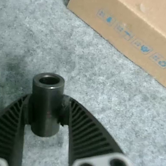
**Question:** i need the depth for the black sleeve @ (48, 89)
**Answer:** Somewhere near 11.0 centimeters.

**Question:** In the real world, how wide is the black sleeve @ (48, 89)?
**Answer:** 2.0 centimeters

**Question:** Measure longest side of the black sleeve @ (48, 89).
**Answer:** About 4.0 centimeters.

